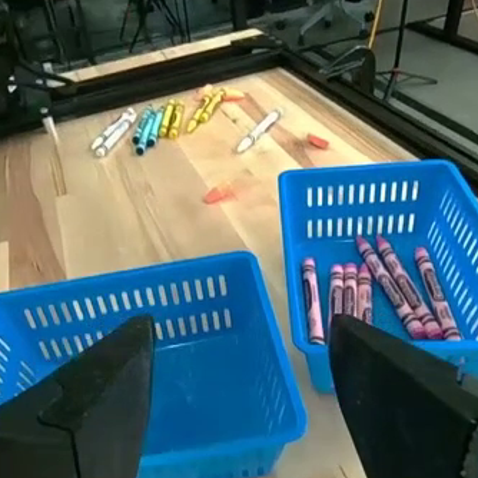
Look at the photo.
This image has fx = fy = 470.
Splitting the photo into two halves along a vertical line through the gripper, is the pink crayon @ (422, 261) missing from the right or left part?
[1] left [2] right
1
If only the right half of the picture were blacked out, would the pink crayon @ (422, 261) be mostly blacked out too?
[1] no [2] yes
2
